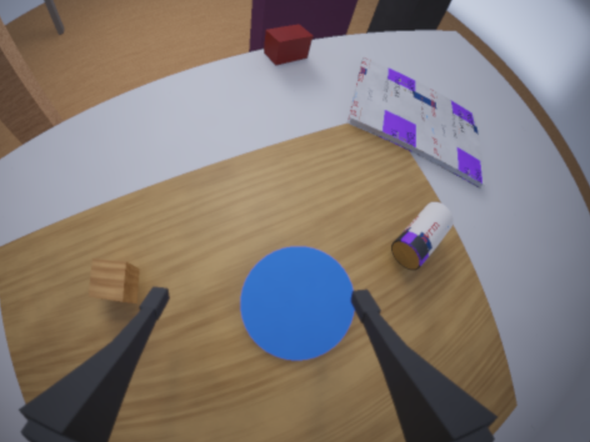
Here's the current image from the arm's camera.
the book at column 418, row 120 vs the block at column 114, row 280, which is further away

book

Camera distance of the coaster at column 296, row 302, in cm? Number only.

20.2

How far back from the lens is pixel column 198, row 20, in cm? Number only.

162.1

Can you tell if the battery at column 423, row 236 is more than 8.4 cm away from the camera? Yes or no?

Yes.

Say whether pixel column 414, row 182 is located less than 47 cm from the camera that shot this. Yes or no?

Yes.

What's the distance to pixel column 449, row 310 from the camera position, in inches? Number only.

9.0

